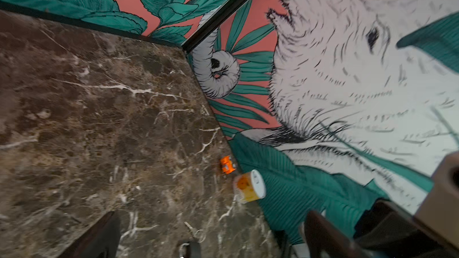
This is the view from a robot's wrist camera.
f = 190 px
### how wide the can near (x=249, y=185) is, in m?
0.094 m.

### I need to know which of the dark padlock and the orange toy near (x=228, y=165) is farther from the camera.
The orange toy.

